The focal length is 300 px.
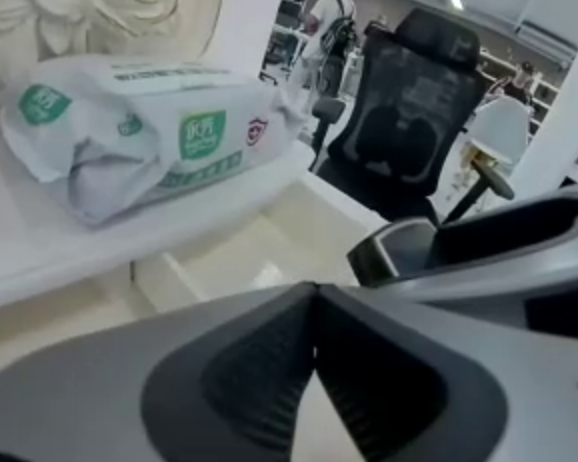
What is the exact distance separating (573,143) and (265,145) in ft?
6.996

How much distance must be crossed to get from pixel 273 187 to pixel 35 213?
0.144m

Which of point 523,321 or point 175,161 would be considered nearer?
point 523,321

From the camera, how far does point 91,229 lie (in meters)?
0.131

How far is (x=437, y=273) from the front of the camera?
9.9 cm

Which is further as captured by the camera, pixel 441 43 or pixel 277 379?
pixel 441 43

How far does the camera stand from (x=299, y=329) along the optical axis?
0.106 m

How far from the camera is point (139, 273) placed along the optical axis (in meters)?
0.191

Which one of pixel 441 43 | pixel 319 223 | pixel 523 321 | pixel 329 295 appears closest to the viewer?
pixel 523 321

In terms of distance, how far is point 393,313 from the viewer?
0.298 ft

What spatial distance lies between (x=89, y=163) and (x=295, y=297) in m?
0.098

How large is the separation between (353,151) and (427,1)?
4.219 m

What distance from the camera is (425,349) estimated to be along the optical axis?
2.85 inches

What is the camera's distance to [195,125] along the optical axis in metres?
0.143

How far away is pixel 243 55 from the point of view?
1.077 feet

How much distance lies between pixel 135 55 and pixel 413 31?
1.131 m

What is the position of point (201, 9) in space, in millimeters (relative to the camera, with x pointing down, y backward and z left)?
(-174, -196, 76)

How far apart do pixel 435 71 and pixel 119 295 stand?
1.195m

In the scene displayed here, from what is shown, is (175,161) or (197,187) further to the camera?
(197,187)

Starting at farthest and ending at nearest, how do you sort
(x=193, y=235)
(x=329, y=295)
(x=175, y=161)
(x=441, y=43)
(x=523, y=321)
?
(x=441, y=43) > (x=193, y=235) > (x=175, y=161) > (x=329, y=295) > (x=523, y=321)

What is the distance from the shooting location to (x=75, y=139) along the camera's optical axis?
106mm

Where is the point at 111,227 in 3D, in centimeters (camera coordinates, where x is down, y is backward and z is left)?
(0.2, -13.6, 8.4)

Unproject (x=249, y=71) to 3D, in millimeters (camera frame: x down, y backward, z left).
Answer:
(-209, -359, 57)
